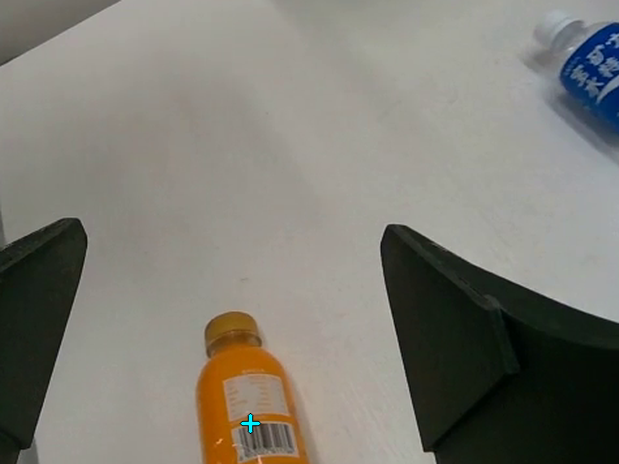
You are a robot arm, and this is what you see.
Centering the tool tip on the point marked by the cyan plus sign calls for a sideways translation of 0.5 centimeters to the right.
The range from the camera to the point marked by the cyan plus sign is 29.4 centimeters.
